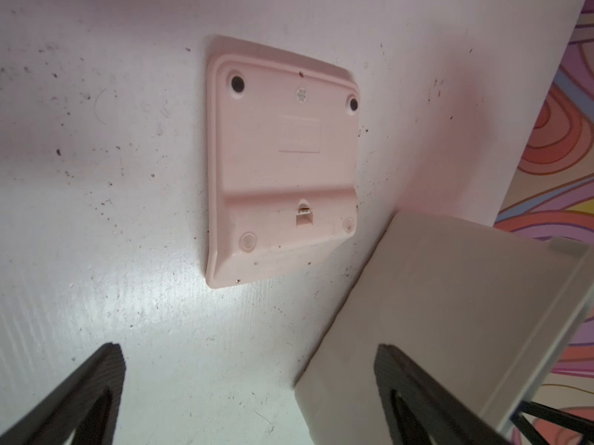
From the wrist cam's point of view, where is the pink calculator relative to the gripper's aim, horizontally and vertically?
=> right by 11 millimeters, up by 44 millimeters
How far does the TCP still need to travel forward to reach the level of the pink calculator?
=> approx. 96 millimeters
